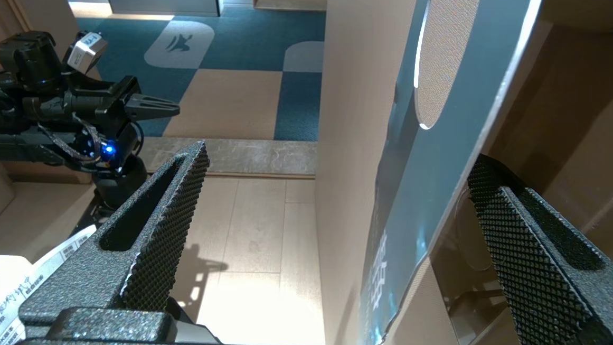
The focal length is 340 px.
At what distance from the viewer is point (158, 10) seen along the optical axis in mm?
2592

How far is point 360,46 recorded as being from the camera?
17.63 inches

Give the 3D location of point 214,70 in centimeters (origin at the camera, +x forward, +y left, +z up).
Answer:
(201.3, 54.7, 60.2)

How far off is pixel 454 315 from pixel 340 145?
0.515 metres

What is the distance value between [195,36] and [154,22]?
0.465 m

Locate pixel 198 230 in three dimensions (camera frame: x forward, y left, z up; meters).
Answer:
(1.238, 0.397, -0.210)

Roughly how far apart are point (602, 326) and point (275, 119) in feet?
5.344

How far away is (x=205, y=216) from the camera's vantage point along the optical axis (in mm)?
1276

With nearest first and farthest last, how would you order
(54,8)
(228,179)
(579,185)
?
1. (579,185)
2. (54,8)
3. (228,179)

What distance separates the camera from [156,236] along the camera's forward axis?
80 millimetres

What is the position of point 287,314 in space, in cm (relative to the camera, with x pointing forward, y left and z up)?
(99.6, 5.8, -41.6)

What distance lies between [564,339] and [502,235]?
0.092 feet

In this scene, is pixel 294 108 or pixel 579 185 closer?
pixel 579 185

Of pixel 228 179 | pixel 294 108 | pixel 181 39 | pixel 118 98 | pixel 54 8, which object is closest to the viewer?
pixel 118 98

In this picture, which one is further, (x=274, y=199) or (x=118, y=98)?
(x=274, y=199)

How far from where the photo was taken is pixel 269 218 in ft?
4.105

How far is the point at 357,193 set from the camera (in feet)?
1.517

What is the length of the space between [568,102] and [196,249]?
47.56 inches

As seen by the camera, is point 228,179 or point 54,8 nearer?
point 54,8

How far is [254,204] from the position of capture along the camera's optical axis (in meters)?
1.303

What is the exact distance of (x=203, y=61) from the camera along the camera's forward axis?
2095 millimetres

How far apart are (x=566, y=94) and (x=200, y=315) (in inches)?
43.03

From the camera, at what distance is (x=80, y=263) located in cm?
7.0
